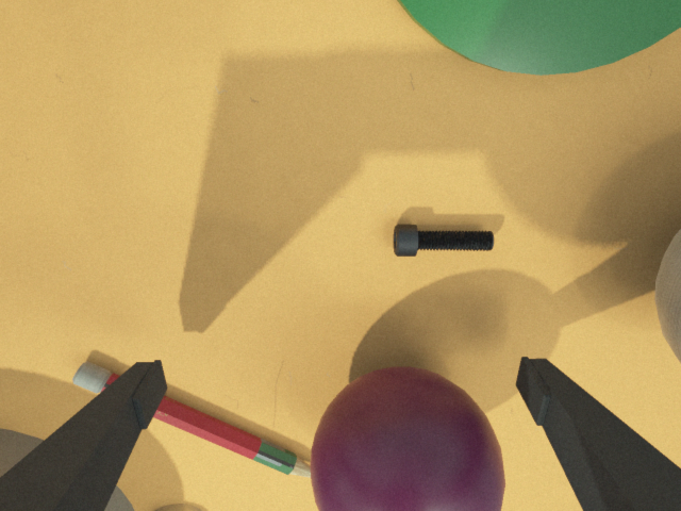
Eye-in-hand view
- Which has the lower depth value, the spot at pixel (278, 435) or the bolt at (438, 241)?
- The bolt at (438, 241), it seems.
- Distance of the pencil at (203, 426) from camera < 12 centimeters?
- nope
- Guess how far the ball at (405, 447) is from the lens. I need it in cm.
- Roughly 10.7 centimeters.
